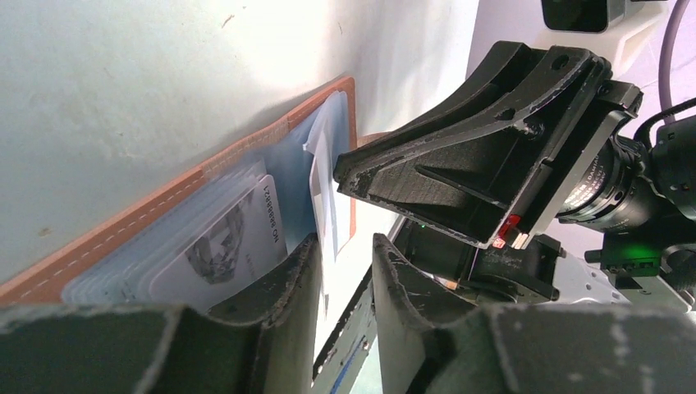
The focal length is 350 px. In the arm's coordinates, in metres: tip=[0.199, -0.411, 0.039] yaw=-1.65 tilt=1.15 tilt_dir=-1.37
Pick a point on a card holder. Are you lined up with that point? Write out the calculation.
Card holder: at (37, 285)
Spot straight below the gripper: (302, 226)
Offset right in the image ≈ -0.084 m
Offset up in the image ≈ 0.045 m, after correcting for the viewing angle (in raw pixels, the point is below the landing spot)
Image right, in the arm's axes = (cos(yaw), sin(yaw)) = (cos(-1.65), sin(-1.65)) = (-0.079, -0.997)
Image up, in the arm's axes = (-sin(yaw), cos(yaw)) = (0.997, -0.079)
Move = offset right * image right + offset up * image up = -0.084 * (-0.079, -0.997) + 0.045 * (0.997, -0.079) = (0.052, 0.080) m
Goal = tip + move = (0.199, -0.411) + (0.052, 0.080) = (0.251, -0.331) m
Distance to move = sqrt(0.052^2 + 0.080^2) = 0.095 m
Lined up (within 0.02 m)? 0.095 >= 0.02, so no
